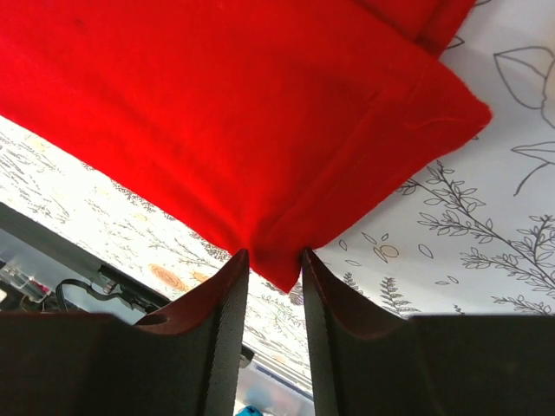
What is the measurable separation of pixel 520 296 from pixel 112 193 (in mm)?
216

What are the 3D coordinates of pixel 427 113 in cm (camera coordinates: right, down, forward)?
(3.6, -2.3, 8.1)

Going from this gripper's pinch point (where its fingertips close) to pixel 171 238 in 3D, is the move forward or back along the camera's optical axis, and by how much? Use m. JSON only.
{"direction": "forward", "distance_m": 0.076}

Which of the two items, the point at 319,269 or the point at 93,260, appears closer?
the point at 319,269

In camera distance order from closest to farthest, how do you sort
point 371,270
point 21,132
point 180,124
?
point 180,124 → point 371,270 → point 21,132

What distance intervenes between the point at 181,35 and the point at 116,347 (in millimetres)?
90

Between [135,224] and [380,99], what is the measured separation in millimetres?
198

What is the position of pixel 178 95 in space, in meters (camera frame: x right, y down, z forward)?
(-0.034, -0.040, 0.116)

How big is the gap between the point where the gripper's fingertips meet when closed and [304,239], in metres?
0.018

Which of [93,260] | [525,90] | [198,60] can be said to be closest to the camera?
[525,90]

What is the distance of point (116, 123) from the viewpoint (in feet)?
0.476

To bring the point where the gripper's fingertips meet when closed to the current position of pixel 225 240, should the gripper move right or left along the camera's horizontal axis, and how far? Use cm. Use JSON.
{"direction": "left", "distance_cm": 2.5}

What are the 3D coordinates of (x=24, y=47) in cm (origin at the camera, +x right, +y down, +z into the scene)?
(-10.2, -6.7, 13.6)

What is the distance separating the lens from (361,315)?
0.078 m

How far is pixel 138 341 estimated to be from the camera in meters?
0.041

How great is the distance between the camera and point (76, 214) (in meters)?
0.278

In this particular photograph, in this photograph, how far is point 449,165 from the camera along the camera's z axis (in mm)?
94

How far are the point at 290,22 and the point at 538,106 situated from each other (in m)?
0.059

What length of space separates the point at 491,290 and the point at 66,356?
0.136 meters

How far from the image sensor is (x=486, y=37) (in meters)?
0.069

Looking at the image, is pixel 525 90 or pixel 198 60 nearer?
pixel 525 90

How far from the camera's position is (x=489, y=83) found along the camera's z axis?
7.5 centimetres

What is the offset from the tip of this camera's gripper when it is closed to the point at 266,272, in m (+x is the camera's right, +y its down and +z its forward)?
(-0.004, 0.010, 0.015)

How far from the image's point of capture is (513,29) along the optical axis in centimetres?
6.6

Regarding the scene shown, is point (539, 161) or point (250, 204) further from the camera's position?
point (250, 204)

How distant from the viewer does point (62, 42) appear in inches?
4.90

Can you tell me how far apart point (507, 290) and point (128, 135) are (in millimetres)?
162
